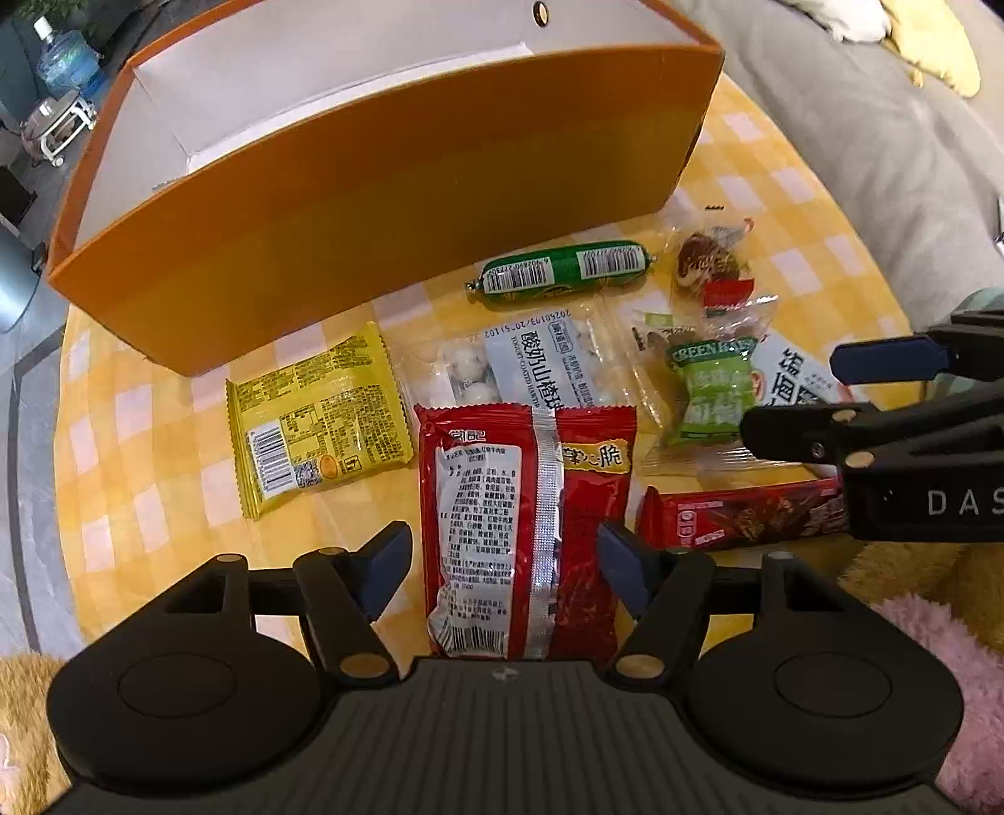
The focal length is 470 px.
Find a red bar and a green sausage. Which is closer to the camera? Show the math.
Red bar: pixel (747, 518), depth ~ 17.9 cm
Green sausage: pixel (562, 273), depth ~ 21.0 cm
Comparison: 17.9 < 21.0
Closer: red bar
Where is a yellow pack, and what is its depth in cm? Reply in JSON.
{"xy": [317, 417], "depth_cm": 19.6}
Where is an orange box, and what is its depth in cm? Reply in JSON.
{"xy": [389, 207], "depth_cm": 17.0}
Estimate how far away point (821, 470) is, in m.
0.193
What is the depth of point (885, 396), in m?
0.208
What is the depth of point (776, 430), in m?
0.132
